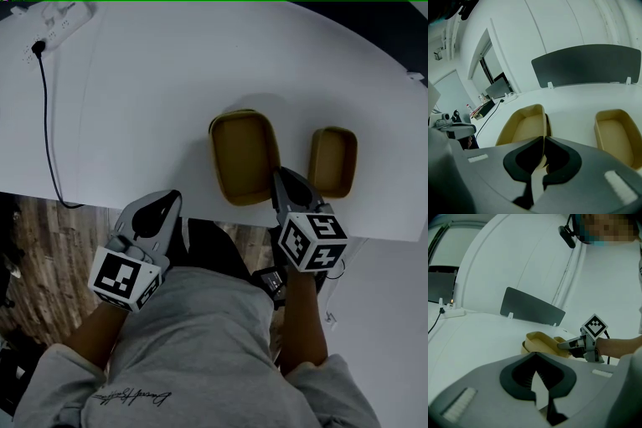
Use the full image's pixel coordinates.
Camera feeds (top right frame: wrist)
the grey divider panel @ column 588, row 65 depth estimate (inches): 10
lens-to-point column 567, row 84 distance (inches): 16
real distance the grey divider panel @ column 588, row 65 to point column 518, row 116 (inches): 18
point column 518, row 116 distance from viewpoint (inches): 8
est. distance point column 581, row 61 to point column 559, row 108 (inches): 13
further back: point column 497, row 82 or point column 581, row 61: point column 497, row 82
